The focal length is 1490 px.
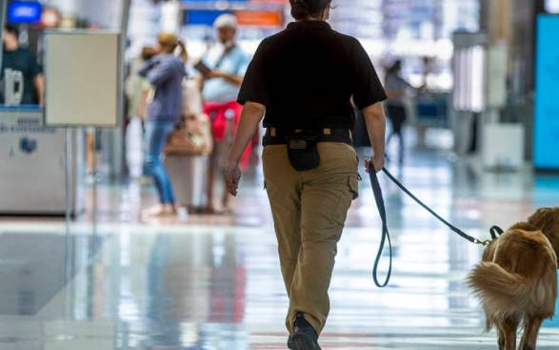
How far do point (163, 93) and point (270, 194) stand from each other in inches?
274

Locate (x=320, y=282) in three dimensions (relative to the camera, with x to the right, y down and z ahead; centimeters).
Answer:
(17, 45, 630)

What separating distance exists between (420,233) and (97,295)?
4359mm

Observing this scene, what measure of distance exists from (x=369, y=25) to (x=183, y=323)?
6095 centimetres

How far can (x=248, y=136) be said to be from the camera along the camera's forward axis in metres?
6.20

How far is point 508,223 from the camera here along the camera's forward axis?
12.9 metres

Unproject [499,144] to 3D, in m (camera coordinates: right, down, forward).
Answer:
(3.17, -0.44, 21.57)

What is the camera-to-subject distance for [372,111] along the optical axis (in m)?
6.31

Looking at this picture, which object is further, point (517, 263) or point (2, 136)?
point (2, 136)

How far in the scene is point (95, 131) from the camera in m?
20.3

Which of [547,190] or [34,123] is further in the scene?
[547,190]

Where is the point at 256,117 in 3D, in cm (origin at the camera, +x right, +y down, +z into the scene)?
(-10, -24, 626)

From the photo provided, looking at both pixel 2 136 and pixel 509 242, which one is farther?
pixel 2 136

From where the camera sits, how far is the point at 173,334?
6999mm

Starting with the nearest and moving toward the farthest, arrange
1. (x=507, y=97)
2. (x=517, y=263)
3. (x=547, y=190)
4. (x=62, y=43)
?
(x=517, y=263), (x=62, y=43), (x=547, y=190), (x=507, y=97)

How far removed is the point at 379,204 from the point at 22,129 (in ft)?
22.8

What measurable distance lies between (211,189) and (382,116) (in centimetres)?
765

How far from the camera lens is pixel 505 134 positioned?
2165cm

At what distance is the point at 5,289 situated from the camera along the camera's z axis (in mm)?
8472

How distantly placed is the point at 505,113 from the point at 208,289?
597 inches

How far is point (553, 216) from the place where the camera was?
6.45 metres

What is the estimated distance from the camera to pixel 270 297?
8374mm

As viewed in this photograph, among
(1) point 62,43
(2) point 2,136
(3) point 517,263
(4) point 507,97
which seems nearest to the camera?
(3) point 517,263
